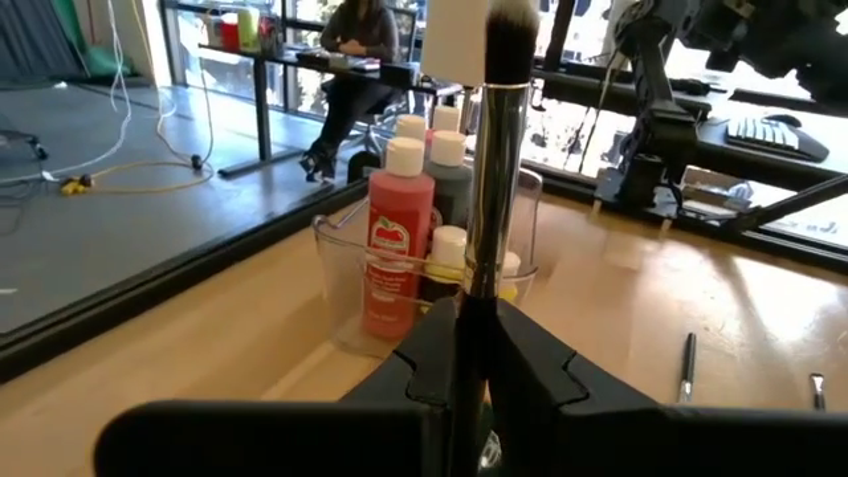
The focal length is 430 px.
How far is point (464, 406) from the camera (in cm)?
9.0
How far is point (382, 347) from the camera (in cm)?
35.6
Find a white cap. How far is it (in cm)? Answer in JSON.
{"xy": [404, 151], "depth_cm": 30.4}
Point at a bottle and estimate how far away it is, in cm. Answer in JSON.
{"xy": [445, 167], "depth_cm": 34.6}
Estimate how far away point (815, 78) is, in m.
0.397
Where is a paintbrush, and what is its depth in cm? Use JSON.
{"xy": [493, 179], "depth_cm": 8.2}
